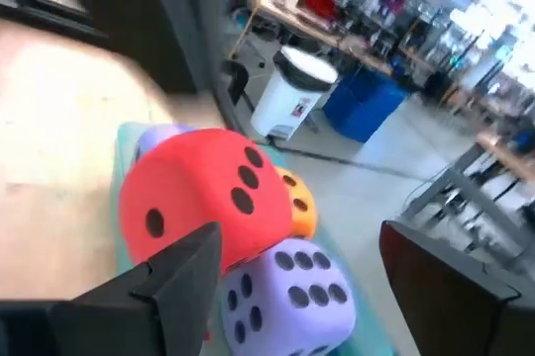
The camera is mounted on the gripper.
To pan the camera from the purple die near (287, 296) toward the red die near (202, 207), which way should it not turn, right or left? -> right
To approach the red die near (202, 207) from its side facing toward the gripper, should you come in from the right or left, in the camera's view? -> right
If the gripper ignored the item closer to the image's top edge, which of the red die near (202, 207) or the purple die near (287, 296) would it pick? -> the purple die
